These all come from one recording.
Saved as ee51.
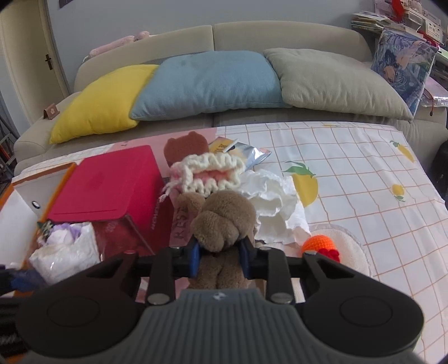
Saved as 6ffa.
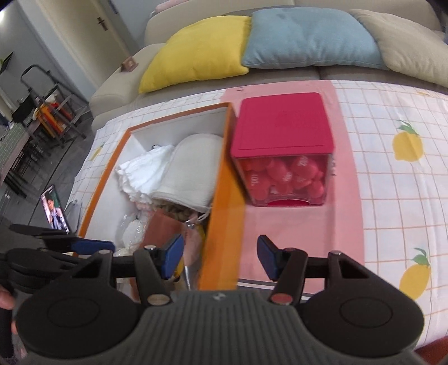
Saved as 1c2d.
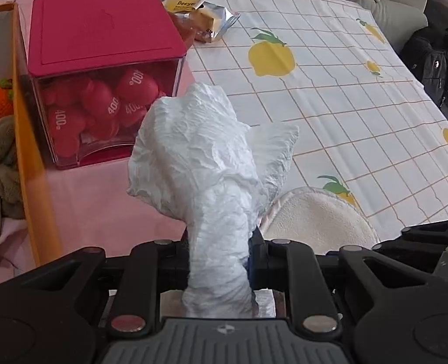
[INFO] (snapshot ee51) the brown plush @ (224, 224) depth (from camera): 11.3 cm.
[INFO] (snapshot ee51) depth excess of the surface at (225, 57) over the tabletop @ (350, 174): 24.5 cm.
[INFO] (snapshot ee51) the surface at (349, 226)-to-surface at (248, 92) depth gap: 23.2 cm.
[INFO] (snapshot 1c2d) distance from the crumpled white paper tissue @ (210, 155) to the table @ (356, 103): 39.3 cm.
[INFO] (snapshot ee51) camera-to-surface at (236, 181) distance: 22.6 cm.
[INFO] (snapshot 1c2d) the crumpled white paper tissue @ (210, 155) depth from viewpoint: 12.1 cm.
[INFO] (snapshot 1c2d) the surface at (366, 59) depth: 52.2 cm.
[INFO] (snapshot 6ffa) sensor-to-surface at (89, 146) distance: 171.7 cm.
